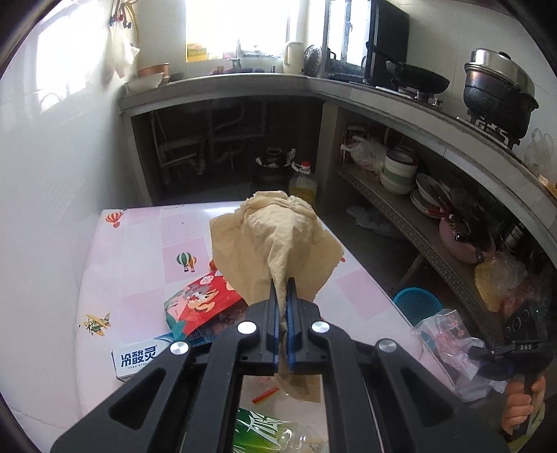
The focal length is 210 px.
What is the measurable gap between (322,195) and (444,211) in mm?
649

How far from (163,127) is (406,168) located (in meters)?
1.379

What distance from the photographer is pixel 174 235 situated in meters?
0.420

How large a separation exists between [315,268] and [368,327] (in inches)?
9.01

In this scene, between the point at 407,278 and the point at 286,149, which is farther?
the point at 286,149

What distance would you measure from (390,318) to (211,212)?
0.430m

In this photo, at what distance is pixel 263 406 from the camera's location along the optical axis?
0.206 meters

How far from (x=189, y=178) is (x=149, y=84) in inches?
31.81

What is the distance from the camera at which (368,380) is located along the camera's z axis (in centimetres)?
6.1

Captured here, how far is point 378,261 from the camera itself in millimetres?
975

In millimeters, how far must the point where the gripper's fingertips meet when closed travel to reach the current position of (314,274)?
27

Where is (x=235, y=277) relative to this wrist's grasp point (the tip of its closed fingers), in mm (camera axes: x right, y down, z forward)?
(-29, -5, 13)

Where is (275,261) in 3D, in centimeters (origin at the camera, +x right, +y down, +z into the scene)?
(-0.2, 1.5, 11.8)

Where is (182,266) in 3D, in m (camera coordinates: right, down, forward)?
(-0.175, 0.059, 0.363)

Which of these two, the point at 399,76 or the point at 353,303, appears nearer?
the point at 353,303

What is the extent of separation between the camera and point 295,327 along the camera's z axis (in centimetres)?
8.1

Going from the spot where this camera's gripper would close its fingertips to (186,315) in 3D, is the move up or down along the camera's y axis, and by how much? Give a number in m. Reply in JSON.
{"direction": "down", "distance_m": 0.063}

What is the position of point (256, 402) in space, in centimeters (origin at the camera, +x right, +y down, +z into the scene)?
(-2.8, 21.3, 20.9)

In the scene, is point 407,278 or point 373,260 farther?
point 373,260

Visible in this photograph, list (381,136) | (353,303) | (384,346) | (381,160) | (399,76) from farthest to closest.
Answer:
(381,136) > (381,160) > (399,76) > (353,303) > (384,346)

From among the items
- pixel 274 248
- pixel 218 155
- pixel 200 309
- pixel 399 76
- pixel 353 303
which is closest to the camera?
pixel 274 248

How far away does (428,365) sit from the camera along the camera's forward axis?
0.231 metres

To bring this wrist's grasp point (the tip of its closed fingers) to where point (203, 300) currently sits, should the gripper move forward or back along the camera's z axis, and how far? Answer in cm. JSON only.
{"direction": "forward", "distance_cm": 12.7}

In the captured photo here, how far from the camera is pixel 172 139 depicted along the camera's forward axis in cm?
119.8

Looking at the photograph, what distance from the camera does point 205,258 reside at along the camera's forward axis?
1.255ft

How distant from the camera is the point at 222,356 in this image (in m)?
0.061

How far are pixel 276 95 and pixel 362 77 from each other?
1.466 feet
